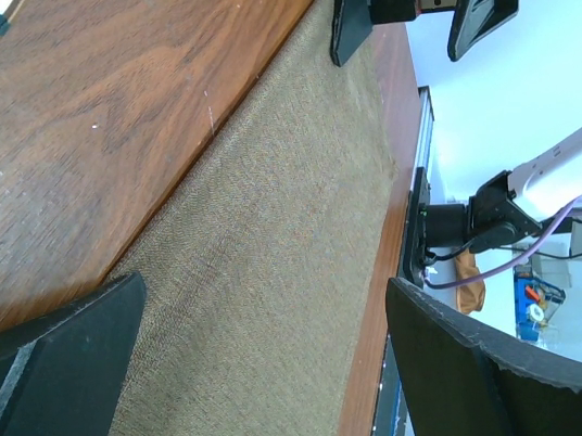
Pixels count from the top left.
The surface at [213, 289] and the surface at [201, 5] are 13 centimeters apart.
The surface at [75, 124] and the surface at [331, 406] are 27 centimeters apart.
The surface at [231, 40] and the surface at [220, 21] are 1 centimeter apart.
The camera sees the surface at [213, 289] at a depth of 19 centimeters.
